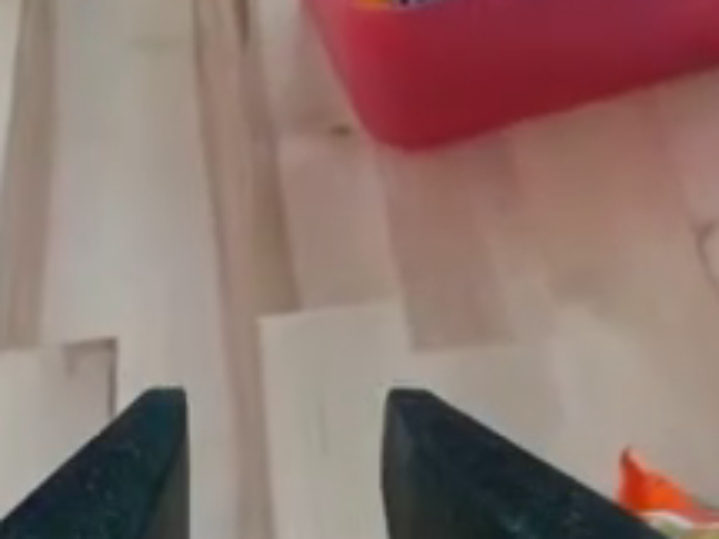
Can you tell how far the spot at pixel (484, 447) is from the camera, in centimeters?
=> 9.3 cm.
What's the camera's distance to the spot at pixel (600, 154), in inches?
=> 14.1 in.
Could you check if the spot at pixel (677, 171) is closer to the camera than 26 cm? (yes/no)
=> No.
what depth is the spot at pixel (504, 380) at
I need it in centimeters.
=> 31.1 cm.
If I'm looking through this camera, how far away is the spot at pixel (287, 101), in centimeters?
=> 38.5 cm.
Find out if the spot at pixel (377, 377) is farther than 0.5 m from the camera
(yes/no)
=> No.
